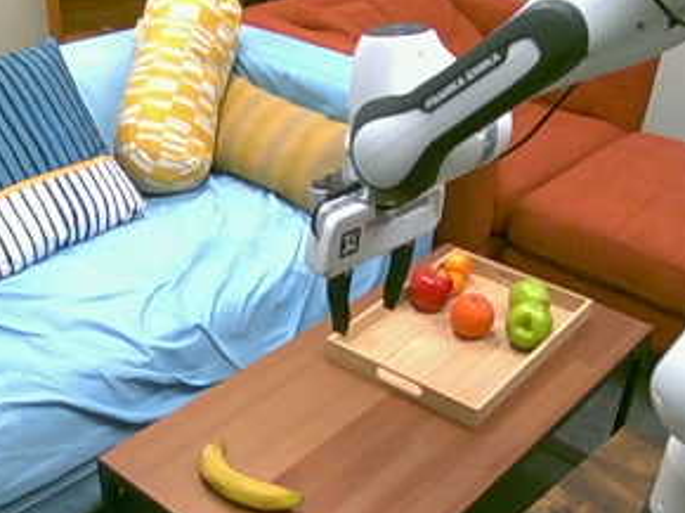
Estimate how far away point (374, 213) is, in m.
1.03
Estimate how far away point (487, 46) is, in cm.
77.2
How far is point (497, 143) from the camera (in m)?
0.92
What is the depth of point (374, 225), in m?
1.05
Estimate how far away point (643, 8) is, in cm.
71.8
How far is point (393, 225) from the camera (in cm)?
106.7
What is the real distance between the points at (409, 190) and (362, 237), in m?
0.17
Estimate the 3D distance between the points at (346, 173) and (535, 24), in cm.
31.1
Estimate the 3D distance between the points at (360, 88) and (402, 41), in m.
0.06
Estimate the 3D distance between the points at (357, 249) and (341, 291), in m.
0.06
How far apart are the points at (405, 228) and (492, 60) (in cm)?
33.1
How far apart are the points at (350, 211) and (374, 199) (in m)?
0.03
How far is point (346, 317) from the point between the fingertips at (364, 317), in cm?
5.6
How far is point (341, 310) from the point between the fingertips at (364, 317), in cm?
6.5
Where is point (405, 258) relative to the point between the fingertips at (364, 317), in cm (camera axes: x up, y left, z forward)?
7.1, -4.7, -1.8
